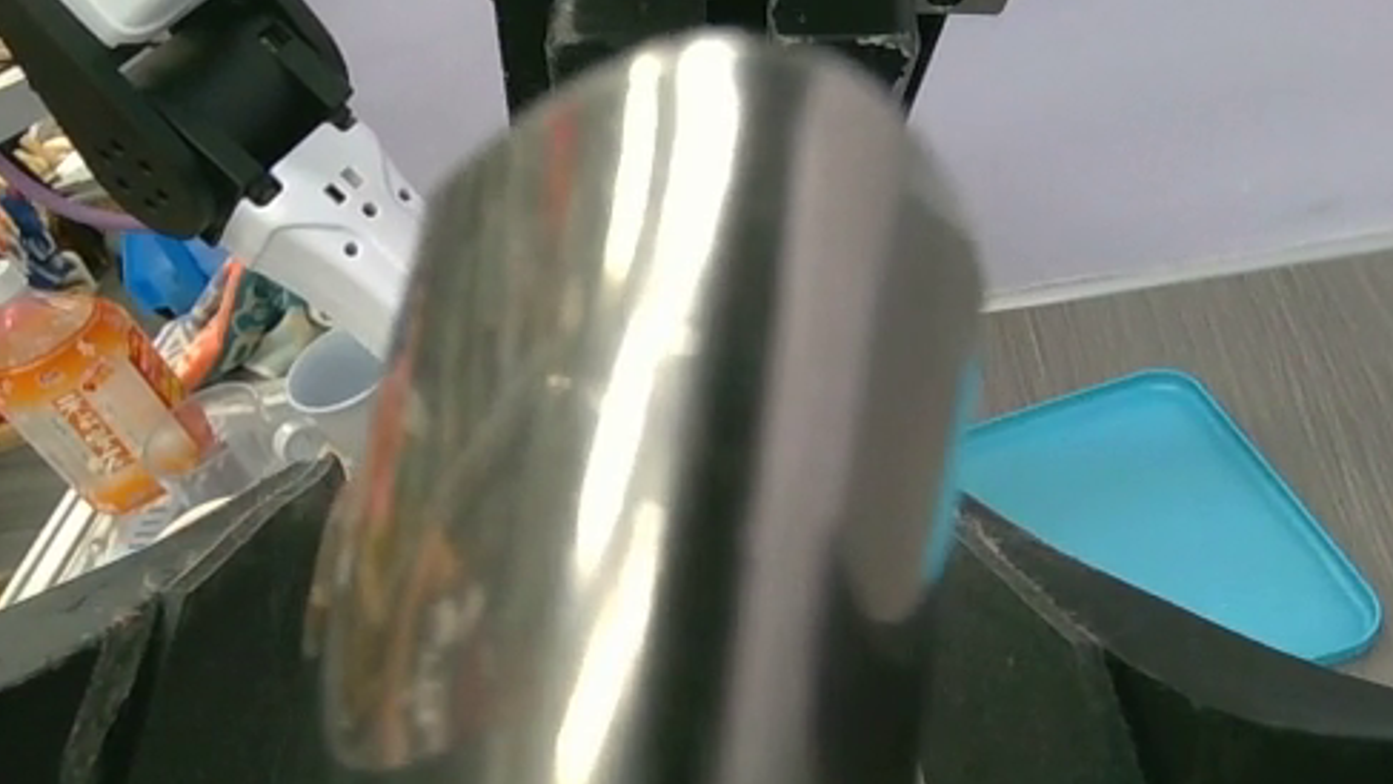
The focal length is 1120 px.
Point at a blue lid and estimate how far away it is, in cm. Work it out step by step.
Pixel: (1134, 476)
Opposite edges: (1013, 412), (1361, 573)
Apparent span = sqrt((1361 - 1013)^2 + (573 - 412)^2) = 383 px
True span: about 18.2 cm
Distance from the camera = focal length * true span / apparent span = 1120 * 18.2 / 383 = 53.2 cm
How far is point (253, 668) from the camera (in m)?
0.109
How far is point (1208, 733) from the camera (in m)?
0.075
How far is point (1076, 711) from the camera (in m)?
0.092
